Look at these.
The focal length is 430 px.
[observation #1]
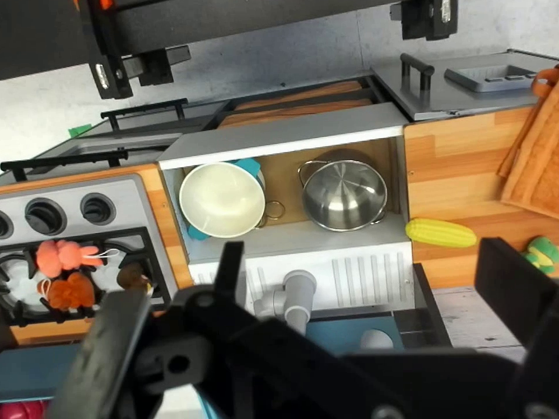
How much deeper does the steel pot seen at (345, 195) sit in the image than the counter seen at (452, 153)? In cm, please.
11.3
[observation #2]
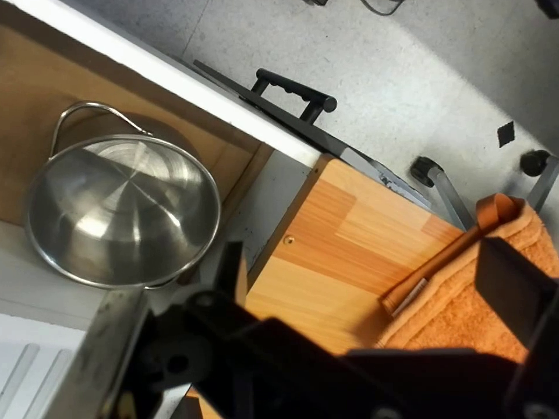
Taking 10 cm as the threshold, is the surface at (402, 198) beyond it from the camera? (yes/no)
Yes
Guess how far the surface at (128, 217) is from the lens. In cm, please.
30.9
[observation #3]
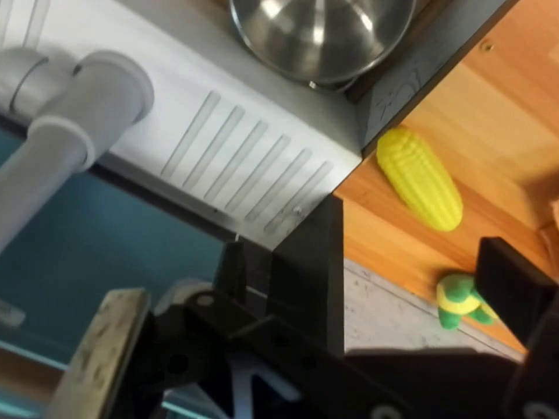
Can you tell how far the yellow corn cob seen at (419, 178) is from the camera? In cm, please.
26.6
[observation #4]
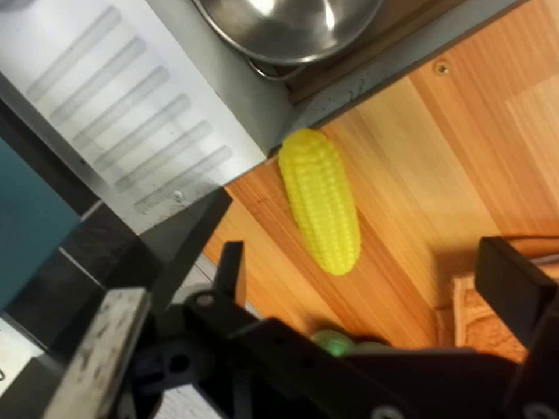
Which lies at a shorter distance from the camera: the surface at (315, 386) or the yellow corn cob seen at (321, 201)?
surface at (315, 386)
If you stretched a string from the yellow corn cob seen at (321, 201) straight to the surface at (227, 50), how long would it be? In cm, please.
11.3
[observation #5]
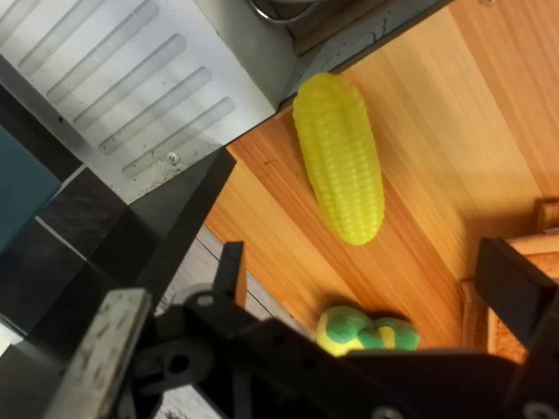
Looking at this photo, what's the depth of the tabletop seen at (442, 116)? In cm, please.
19.7
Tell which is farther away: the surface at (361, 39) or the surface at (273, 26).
surface at (273, 26)
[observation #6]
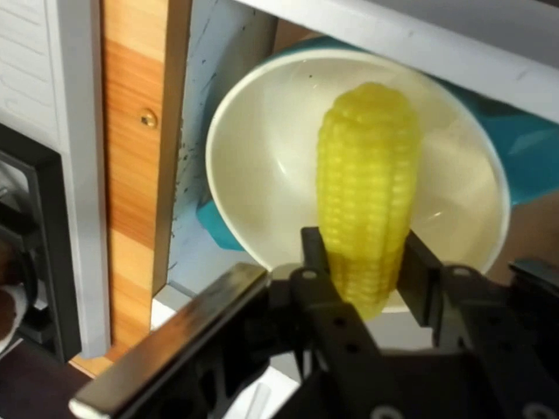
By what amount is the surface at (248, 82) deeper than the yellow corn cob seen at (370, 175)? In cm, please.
2.4
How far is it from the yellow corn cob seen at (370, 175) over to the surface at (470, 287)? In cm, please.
4.4
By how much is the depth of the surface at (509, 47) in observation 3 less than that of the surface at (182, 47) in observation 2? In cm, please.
52.0
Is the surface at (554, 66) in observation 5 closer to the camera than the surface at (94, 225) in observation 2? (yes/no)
Yes
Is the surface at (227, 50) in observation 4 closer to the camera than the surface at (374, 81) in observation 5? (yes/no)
No
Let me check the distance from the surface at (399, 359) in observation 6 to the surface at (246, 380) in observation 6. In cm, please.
4.7
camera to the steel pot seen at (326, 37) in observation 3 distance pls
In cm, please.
30.4
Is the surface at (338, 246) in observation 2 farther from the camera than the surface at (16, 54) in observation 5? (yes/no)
Yes
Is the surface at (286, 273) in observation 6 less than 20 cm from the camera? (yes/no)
Yes
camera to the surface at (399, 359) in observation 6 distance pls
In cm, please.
9.3
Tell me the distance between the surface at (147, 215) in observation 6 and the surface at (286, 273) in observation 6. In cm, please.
8.2
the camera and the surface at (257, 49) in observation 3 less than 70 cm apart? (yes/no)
Yes
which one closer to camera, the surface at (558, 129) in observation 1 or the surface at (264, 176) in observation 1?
surface at (558, 129) in observation 1
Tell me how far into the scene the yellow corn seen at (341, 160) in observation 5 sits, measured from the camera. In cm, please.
18.6
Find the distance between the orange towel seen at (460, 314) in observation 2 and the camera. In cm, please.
35.5
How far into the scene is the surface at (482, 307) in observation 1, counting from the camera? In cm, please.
56.7
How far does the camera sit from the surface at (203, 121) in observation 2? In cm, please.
31.8
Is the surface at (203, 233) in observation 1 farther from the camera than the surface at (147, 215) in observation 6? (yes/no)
Yes
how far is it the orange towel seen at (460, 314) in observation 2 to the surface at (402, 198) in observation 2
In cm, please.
12.6
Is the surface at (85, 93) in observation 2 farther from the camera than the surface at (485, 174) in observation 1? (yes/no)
No
